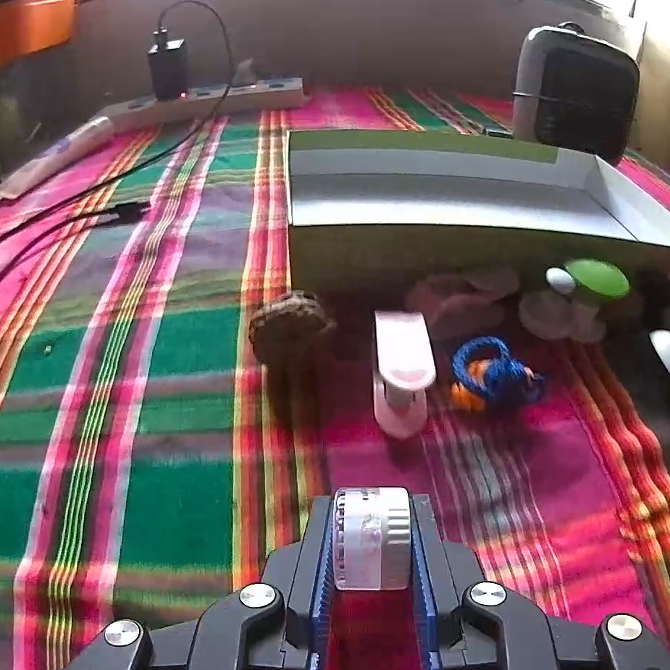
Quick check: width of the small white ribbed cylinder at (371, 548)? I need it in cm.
1.9 cm

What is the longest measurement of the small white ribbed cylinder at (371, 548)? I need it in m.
0.027 m

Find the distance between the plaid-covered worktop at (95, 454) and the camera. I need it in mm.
137 mm

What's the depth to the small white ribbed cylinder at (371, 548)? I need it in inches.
4.0 in

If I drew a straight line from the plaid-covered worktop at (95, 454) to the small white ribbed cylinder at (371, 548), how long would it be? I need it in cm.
10.5 cm

